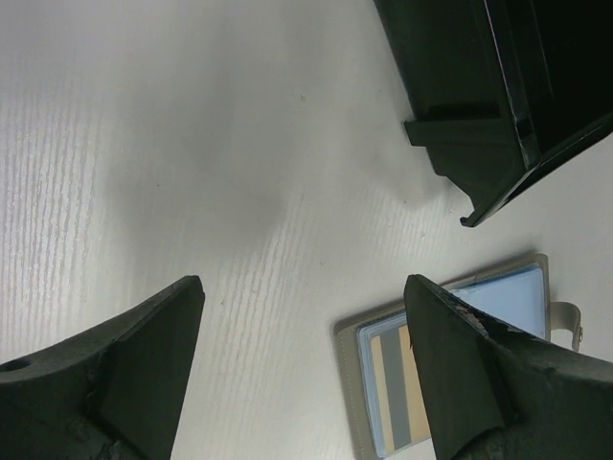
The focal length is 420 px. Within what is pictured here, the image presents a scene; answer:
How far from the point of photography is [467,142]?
0.612ft

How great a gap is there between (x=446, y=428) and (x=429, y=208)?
0.521 feet

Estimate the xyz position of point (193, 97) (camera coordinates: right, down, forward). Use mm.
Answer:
(-51, -60, 187)

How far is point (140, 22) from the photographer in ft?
0.570

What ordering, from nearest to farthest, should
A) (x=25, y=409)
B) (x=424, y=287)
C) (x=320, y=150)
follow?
(x=25, y=409), (x=424, y=287), (x=320, y=150)

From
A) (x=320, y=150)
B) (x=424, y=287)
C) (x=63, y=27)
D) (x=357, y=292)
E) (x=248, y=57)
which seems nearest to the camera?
(x=424, y=287)

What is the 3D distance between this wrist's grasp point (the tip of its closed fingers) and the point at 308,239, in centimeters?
7.4

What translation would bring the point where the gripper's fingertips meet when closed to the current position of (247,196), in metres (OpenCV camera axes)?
(-0.028, -0.035, 0.056)

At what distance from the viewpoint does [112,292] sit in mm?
192

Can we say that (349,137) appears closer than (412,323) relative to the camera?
No

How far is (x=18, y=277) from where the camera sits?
0.177 m

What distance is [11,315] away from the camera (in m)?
0.179

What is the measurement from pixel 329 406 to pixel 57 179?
0.625ft

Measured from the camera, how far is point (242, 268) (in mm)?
212

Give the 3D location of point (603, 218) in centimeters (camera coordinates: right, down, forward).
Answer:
(22.1, -0.8, 30.3)

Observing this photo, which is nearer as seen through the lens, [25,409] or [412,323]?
[25,409]

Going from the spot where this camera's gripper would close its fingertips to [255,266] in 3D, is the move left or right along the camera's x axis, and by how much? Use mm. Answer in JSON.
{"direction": "left", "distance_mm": 25}

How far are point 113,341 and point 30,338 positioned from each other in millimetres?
131

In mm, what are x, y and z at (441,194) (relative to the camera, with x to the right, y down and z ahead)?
(80, -21, 246)

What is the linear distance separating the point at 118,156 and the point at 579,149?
23.7cm

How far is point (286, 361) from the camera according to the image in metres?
0.232

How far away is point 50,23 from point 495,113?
0.589 ft

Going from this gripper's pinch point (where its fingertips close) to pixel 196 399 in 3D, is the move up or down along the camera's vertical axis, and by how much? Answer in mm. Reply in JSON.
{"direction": "down", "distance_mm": 70}

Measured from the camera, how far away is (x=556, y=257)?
29.4cm

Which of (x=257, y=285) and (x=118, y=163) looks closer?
(x=118, y=163)

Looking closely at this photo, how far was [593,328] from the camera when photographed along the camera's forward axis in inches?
12.80

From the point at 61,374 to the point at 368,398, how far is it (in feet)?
0.697
